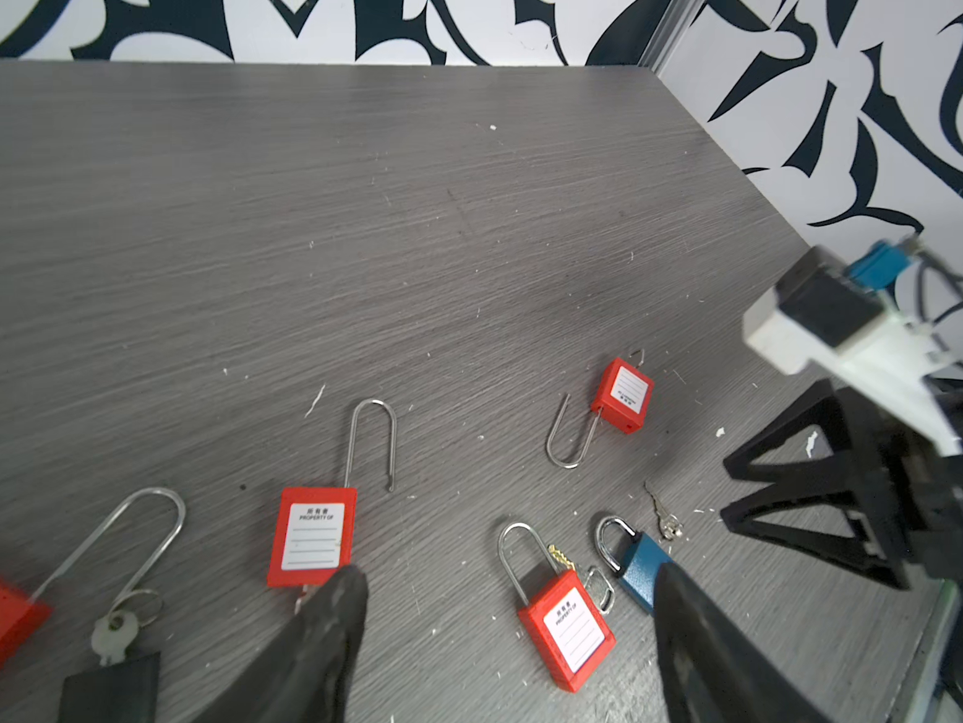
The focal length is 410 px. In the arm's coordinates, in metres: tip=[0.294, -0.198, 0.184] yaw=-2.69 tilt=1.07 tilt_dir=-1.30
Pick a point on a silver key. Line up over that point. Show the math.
Silver key: pixel (115, 631)
Spot straight below the gripper: (405, 625)
Error right in the picture ≈ -0.133 m
Error up in the picture ≈ -0.002 m
Picture right, in the arm's axes = (cos(yaw), sin(yaw)) = (cos(-2.69), sin(-2.69)) = (-0.900, -0.436)
Picture up, in the arm's axes = (-sin(yaw), cos(yaw)) = (0.436, -0.900)
Move = error right * picture right + error up * picture up = -0.133 * (-0.900, -0.436) + (-0.002) * (0.436, -0.900) = (0.119, 0.060) m
Target = tip + move = (0.294, -0.198) + (0.119, 0.060) = (0.413, -0.138) m
Length of the move = sqrt(0.119^2 + 0.060^2) = 0.133 m
Lined up already (within 0.02 m)? 0.133 >= 0.02, so no
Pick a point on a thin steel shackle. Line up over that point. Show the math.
Thin steel shackle: pixel (371, 402)
Spot straight below the gripper: (405, 625)
Error right in the picture ≈ -0.039 m
Error up in the picture ≈ 0.122 m
Picture right, in the arm's axes = (cos(yaw), sin(yaw)) = (cos(-2.69), sin(-2.69)) = (-0.900, -0.436)
Picture up, in the arm's axes = (-sin(yaw), cos(yaw)) = (0.436, -0.900)
Move = error right * picture right + error up * picture up = -0.039 * (-0.900, -0.436) + 0.122 * (0.436, -0.900) = (0.088, -0.093) m
Target = tip + move = (0.294, -0.198) + (0.088, -0.093) = (0.382, -0.291) m
Length of the move = sqrt(0.088^2 + (-0.093)^2) = 0.128 m
Lined up already (within 0.02 m)? 0.128 >= 0.02, so no
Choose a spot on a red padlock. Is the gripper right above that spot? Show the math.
Red padlock: pixel (569, 631)
Spot straight below the gripper: (405, 625)
Error right in the picture ≈ 0.092 m
Error up in the picture ≈ -0.003 m
Picture right, in the arm's axes = (cos(yaw), sin(yaw)) = (cos(-2.69), sin(-2.69)) = (-0.900, -0.436)
Picture up, in the arm's axes = (-sin(yaw), cos(yaw)) = (0.436, -0.900)
Move = error right * picture right + error up * picture up = 0.092 * (-0.900, -0.436) + (-0.003) * (0.436, -0.900) = (-0.084, -0.037) m
Target = tip + move = (0.294, -0.198) + (-0.084, -0.037) = (0.210, -0.235) m
Length of the move = sqrt((-0.084)^2 + (-0.037)^2) = 0.092 m
Lined up (within 0.02 m)? 0.092 >= 0.02, so no
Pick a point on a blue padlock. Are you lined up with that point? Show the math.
Blue padlock: pixel (643, 556)
Spot straight below the gripper: (405, 625)
Error right in the picture ≈ 0.154 m
Error up in the picture ≈ 0.038 m
Picture right, in the arm's axes = (cos(yaw), sin(yaw)) = (cos(-2.69), sin(-2.69)) = (-0.900, -0.436)
Picture up, in the arm's axes = (-sin(yaw), cos(yaw)) = (0.436, -0.900)
Move = error right * picture right + error up * picture up = 0.154 * (-0.900, -0.436) + 0.038 * (0.436, -0.900) = (-0.122, -0.101) m
Target = tip + move = (0.294, -0.198) + (-0.122, -0.101) = (0.172, -0.299) m
Length of the move = sqrt((-0.122)^2 + (-0.101)^2) = 0.158 m
Lined up (within 0.02 m)? 0.158 >= 0.02, so no
